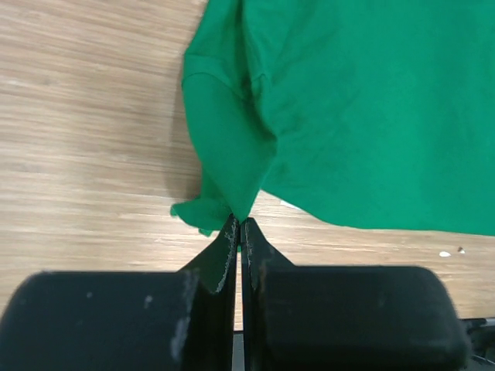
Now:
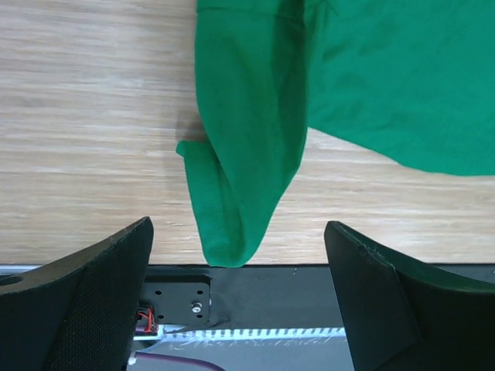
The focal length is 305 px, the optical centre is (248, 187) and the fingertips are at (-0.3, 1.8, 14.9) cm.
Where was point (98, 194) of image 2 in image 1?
[66, 254]
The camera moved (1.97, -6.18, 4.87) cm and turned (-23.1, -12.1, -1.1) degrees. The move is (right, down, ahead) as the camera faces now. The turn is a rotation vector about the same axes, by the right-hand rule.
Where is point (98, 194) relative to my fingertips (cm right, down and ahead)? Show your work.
Match in image 1: (66, 254)
Lens distortion: small
With the camera's turn undone = (66, 254) rotated by (23.1, 12.1, 1.1) degrees = (146, 126)
Shift in y = 126 - 194 = -68 px
Pixels from centre = 126 - 187 = -61 px
Depth = (focal length · move down - pixels from centre · move ahead) / shift = (305 · (-6.18) - (-61) · 4.87) / (-68) = (-1884.9 - (-297.07)) / (-68) = -1587.83 / (-68) = 23.4 cm
Right of the camera = (x - centre x) · depth / focal length = (98 - 248) · 23.4 / 305 = -11.5 cm
Down from the camera = (y - centre y) · depth / focal length = (194 - 187) · 23.4 / 305 = 0.5 cm
From the fingertips = (right, down, depth) - fingertips = (-11.5, 0.5, 23.4) - (-0.3, 1.8, 14.9) = (-11.2, -1.3, 8.5) cm
Between the fingers? no
